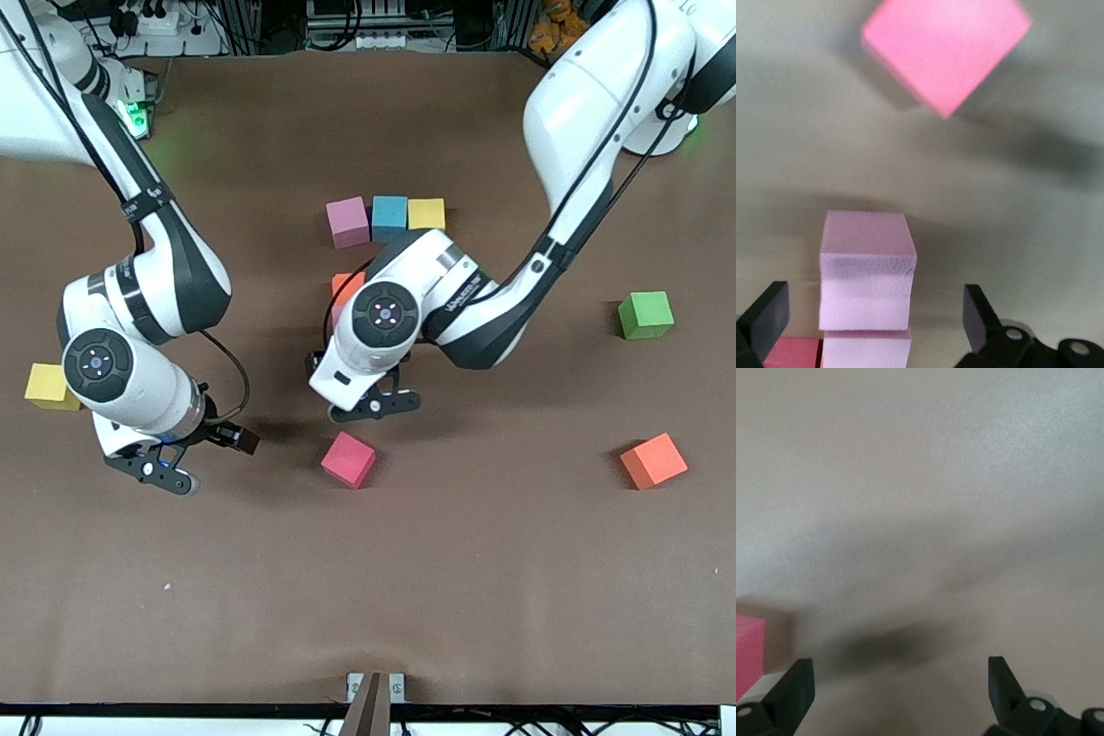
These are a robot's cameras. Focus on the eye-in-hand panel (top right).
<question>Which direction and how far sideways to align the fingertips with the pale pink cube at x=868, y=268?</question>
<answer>The left/right gap between the gripper fingers and the pale pink cube at x=868, y=268 measures 0.6 centimetres left.</answer>
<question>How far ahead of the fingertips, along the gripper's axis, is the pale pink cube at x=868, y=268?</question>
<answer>Along where the gripper points, the separation between its tips and the pale pink cube at x=868, y=268 is 1.5 centimetres.</answer>
